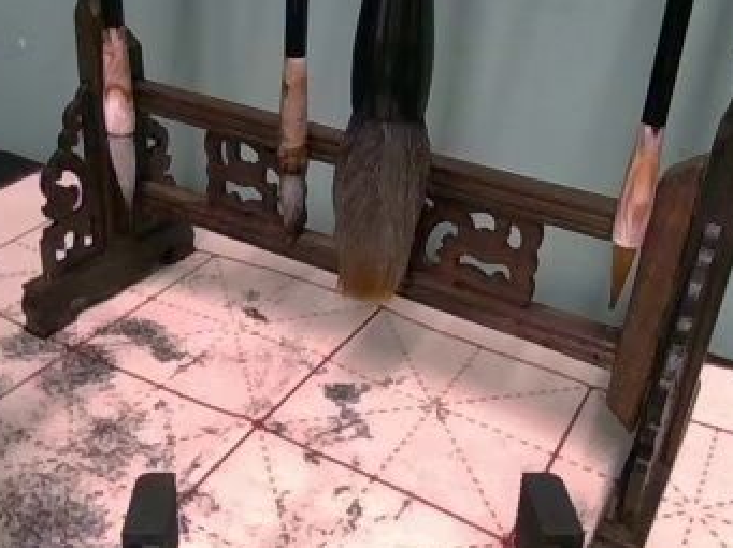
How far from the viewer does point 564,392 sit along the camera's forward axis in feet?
1.166

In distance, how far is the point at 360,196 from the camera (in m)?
0.277

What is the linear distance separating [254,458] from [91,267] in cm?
12.9

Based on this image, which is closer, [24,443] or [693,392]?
[693,392]

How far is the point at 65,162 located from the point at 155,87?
5.2cm

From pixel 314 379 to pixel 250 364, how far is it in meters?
0.029

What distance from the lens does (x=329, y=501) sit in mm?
295

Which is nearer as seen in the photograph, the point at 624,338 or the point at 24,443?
the point at 624,338

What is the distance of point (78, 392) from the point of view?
1.110 feet

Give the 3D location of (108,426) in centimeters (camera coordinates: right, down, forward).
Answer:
(-9.9, 5.8, 32.1)

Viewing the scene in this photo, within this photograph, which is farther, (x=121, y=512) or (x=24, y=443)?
(x=24, y=443)

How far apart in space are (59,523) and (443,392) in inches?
6.11

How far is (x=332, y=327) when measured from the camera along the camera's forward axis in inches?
15.14

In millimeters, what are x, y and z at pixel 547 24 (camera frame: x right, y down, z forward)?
(78, -109, 368)

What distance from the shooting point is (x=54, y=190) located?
354 mm

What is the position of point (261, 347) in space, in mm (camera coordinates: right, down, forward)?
(-46, 32, 369)

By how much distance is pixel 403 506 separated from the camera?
0.295 meters

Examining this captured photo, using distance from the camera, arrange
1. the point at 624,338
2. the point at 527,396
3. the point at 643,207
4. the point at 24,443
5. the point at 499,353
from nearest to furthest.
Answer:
the point at 643,207, the point at 624,338, the point at 24,443, the point at 527,396, the point at 499,353

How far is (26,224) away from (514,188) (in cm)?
29.5

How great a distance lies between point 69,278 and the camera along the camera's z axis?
37.2cm

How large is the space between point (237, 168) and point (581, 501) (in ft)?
0.590

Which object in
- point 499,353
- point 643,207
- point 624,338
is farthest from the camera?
point 499,353

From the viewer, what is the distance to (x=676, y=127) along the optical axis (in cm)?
36.2
